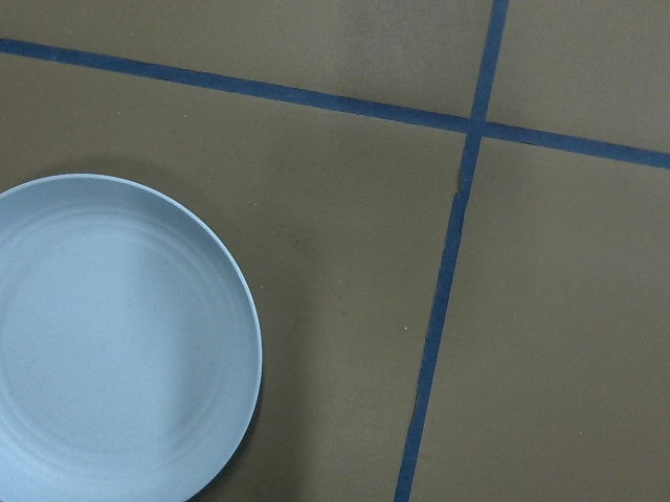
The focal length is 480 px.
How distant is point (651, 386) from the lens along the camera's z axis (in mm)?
327

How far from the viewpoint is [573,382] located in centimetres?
32.8

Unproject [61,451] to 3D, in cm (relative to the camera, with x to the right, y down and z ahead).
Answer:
(-19.1, 14.0, 33.4)

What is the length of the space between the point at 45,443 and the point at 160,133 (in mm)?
229

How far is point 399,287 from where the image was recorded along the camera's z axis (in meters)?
0.33

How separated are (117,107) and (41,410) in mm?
216

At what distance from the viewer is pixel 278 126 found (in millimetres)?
327

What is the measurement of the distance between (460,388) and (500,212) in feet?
0.40

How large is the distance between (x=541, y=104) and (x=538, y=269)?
11.0 cm

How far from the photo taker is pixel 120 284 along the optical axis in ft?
1.09

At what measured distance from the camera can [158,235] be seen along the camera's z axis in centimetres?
32.5

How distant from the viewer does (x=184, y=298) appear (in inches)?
13.00

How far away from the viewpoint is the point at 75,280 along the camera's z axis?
1.083 feet

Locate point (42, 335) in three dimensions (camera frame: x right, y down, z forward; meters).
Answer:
(-0.202, 0.059, 0.332)

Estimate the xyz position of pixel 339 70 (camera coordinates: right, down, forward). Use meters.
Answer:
(0.002, -0.120, 0.324)

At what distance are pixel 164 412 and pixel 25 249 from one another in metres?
0.14

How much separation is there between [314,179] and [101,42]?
173mm

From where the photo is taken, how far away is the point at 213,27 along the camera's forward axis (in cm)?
32.6
